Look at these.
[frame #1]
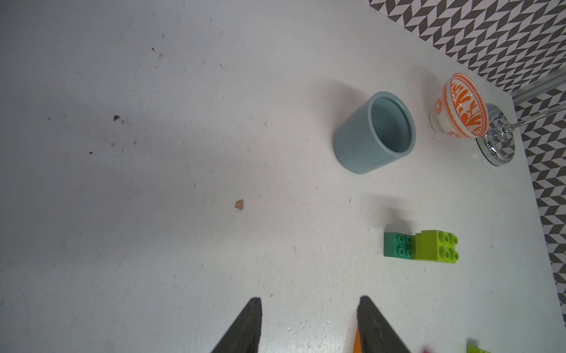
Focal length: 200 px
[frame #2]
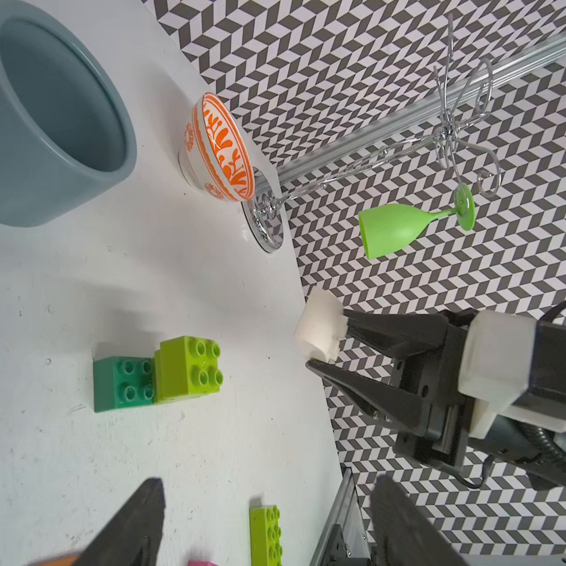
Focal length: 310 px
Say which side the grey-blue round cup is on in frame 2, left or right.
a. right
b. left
b.

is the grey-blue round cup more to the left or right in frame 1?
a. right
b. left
a.

